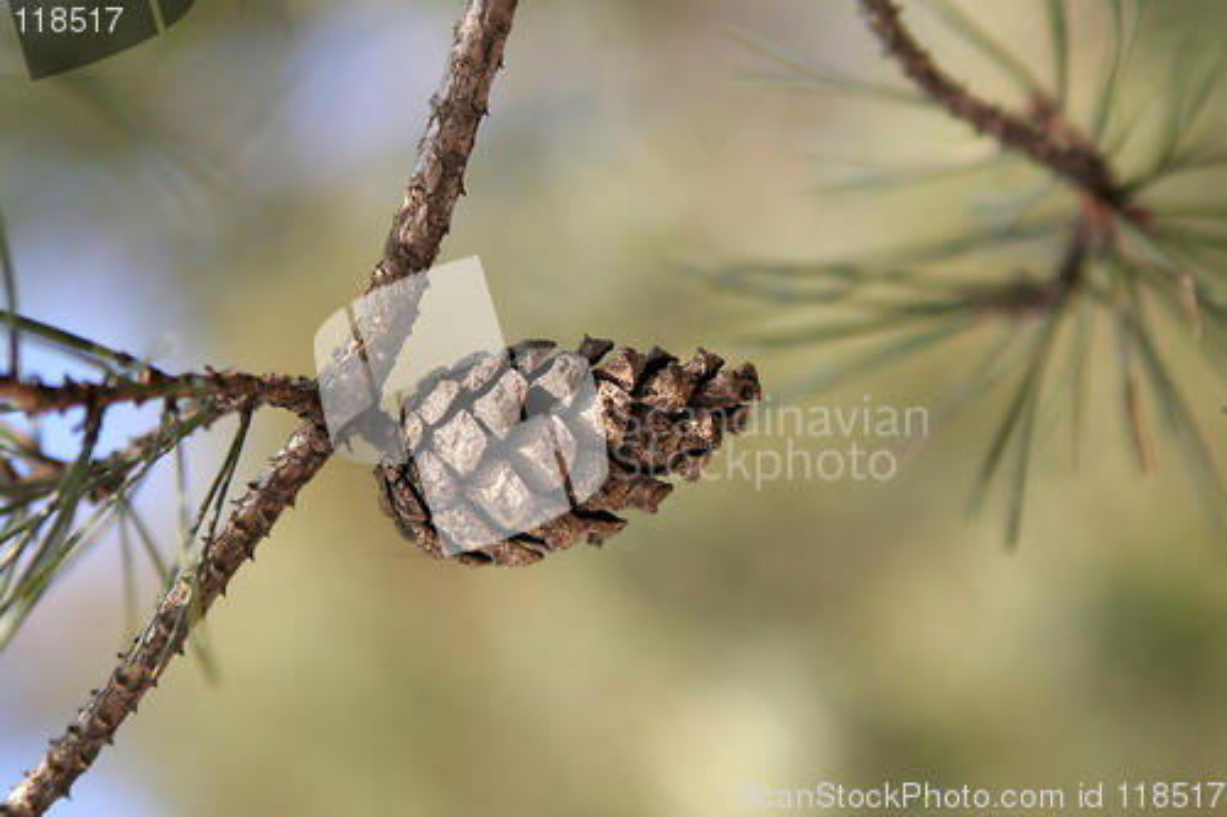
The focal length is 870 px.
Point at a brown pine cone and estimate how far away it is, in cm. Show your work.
Position in the image: (553, 445)
Endpoints: (381, 499), (754, 386)
Apparent size = √((754 - 381)² + (499 - 386)²) = 390 px
True size ≈ 4.8 cm
Depth = focal length × true size / apparent size = 870 × 4.8 / 390 = 10.7 cm
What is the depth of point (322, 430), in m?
0.109
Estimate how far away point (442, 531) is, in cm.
10.9
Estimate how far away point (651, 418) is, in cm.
10.7
